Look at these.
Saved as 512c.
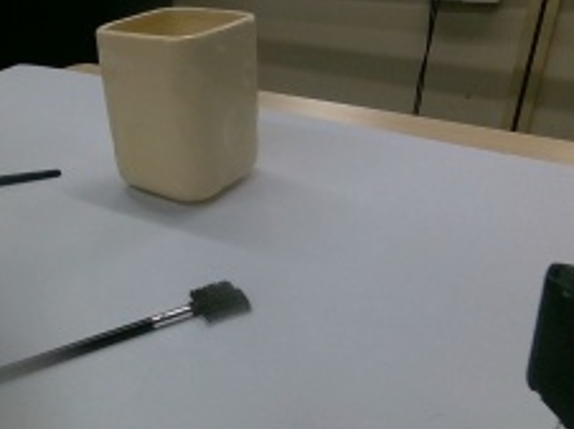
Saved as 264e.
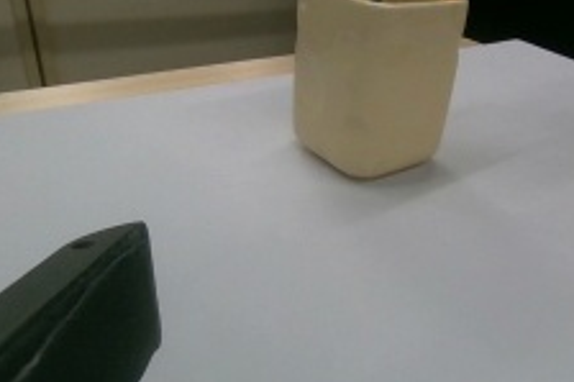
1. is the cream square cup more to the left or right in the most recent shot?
right
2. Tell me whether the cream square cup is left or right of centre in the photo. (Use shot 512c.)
left
